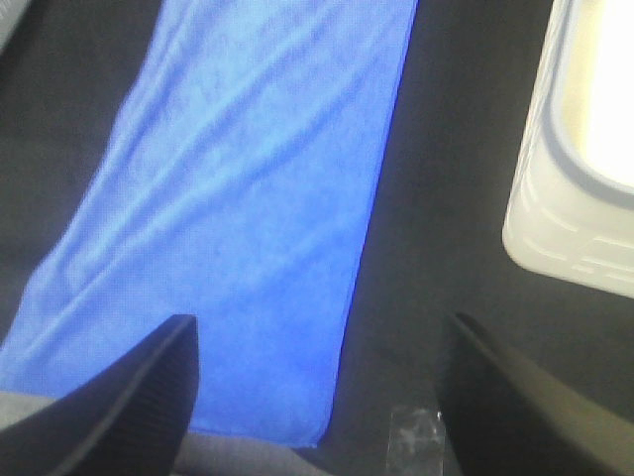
Operator: How far ahead, along the approach direction, is the cream-white rectangular plastic bin at x=569, y=225 from the gripper fingers?
(A) 5 cm
(B) 3 cm
(C) 19 cm
(D) 10 cm
Robot: C
Operator: By how much, and which way, is the cream-white rectangular plastic bin at x=569, y=225 off to the side of the gripper?
(A) 17 cm to the left
(B) 17 cm to the right
Robot: B
Operator: what sideways move puts the gripper in line with the towel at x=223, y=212?
(A) 9 cm to the left
(B) 9 cm to the right
Robot: A
